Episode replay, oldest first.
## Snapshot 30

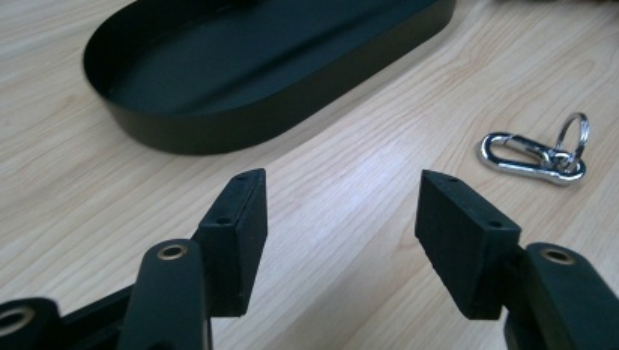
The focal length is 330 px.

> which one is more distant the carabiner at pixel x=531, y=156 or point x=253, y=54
Point x=253, y=54 is farther.
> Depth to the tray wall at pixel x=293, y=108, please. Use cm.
Somewhere near 18.5 cm.
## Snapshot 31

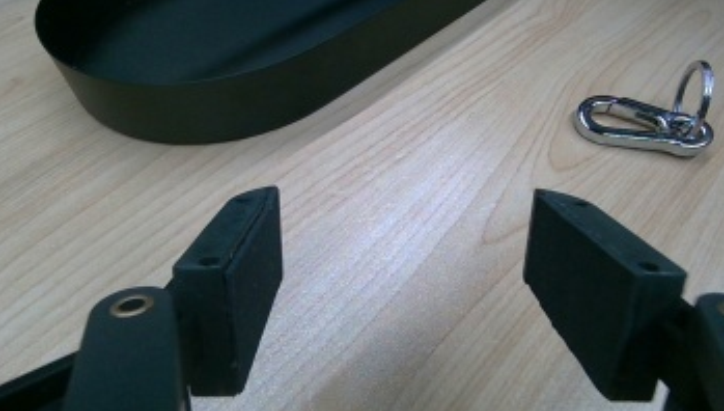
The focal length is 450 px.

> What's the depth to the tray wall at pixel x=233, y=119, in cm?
The camera is 17.7 cm from the tray wall at pixel x=233, y=119.
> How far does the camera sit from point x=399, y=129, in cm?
It's roughly 18.7 cm from the lens.
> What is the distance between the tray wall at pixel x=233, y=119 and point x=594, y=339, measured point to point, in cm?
About 14.7 cm, straight-line.
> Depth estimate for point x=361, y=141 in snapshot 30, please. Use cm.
Roughly 18.5 cm.
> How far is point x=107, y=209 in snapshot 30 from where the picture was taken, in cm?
Maybe 16.6 cm.
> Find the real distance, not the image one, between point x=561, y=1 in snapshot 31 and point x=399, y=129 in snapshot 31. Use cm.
Close to 13.8 cm.
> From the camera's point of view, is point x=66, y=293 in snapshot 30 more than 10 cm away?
yes
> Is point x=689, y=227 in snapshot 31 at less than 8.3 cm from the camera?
no
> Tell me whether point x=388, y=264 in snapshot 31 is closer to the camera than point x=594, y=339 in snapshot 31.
no
